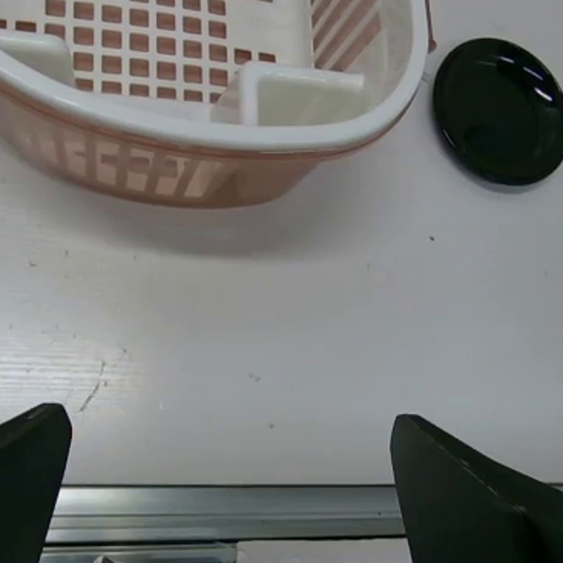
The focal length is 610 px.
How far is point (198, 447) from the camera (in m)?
0.47
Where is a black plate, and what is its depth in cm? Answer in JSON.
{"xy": [499, 102], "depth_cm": 57.7}
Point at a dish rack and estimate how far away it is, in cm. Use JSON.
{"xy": [178, 92], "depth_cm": 49.0}
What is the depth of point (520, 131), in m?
0.58
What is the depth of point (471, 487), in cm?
9.3
